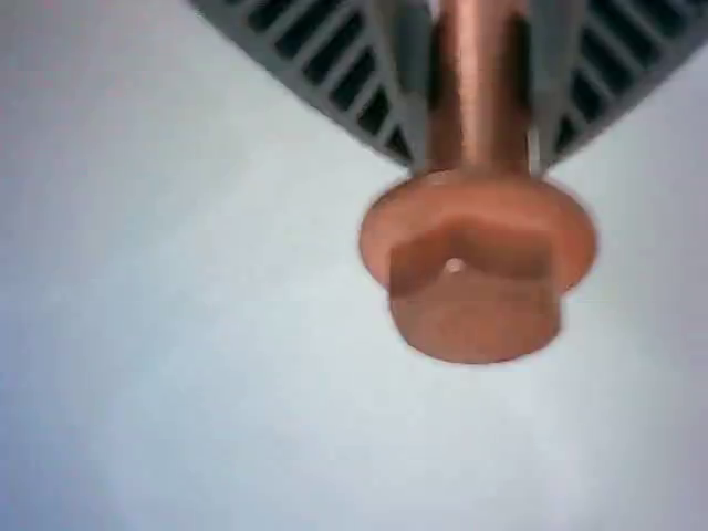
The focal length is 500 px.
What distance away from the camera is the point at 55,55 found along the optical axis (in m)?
0.161

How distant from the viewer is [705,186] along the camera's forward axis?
160 millimetres

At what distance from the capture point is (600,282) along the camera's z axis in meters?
0.176

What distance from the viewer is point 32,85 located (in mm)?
165

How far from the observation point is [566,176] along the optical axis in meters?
0.163

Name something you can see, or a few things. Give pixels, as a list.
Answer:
- copper bolt (476,264)

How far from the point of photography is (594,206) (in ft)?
0.543
